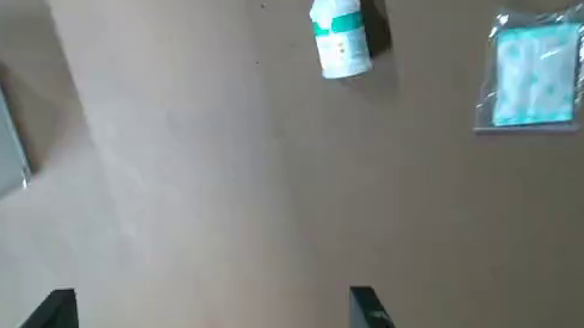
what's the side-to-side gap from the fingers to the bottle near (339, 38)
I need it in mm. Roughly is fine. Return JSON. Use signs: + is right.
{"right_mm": 93}
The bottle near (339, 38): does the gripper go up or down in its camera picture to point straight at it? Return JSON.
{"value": "up"}
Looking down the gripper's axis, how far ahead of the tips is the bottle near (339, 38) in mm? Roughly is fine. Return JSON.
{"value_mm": 266}
